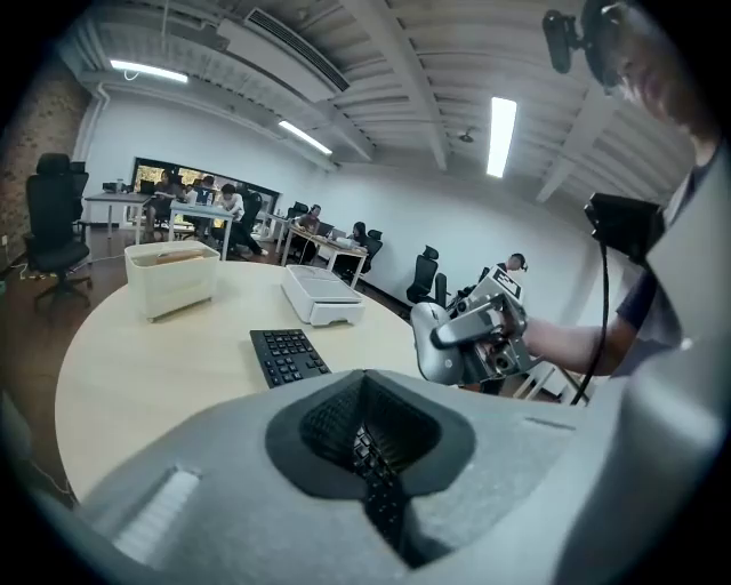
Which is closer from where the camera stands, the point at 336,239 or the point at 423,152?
the point at 336,239

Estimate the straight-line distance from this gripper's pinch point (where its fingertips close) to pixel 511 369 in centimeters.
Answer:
18.7

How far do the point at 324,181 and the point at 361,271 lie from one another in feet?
9.179

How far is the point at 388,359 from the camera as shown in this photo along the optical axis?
1.468 ft

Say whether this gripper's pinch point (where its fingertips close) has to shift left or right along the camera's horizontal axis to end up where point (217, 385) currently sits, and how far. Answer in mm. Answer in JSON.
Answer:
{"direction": "left", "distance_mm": 245}

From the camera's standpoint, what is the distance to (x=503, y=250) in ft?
7.387

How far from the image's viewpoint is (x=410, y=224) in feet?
9.821

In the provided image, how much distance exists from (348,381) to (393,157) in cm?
409.5

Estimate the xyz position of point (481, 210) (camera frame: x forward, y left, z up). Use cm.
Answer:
(235.9, -189.1, 128.5)

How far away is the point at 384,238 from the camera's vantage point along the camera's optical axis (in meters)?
3.282

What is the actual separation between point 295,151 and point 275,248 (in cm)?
249.1

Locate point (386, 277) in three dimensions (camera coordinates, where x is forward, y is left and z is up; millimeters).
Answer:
(3319, -414, 242)

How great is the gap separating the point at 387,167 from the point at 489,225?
2291mm

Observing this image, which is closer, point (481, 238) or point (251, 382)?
point (251, 382)

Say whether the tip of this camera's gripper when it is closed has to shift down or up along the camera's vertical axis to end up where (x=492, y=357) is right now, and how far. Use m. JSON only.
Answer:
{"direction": "down", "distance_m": 0.035}

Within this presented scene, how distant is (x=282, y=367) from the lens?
27.1cm

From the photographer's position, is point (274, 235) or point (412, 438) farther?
point (274, 235)

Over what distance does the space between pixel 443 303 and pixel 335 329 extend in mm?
1029

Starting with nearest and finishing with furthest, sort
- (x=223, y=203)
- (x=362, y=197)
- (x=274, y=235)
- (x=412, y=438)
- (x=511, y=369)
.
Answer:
(x=412, y=438) < (x=511, y=369) < (x=223, y=203) < (x=362, y=197) < (x=274, y=235)

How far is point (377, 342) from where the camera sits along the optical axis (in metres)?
0.508

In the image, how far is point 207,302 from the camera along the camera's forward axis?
0.356 m

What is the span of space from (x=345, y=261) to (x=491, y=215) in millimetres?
2527

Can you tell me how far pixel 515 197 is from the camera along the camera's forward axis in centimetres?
203.7

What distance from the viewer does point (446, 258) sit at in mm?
2719

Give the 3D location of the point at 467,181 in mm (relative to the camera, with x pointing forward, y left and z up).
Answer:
(2401, -1743, 1849)

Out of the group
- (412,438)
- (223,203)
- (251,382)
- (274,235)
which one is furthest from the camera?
(274,235)

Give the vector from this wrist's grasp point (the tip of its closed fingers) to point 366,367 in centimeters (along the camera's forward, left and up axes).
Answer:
(27.9, 0.6, -13.2)
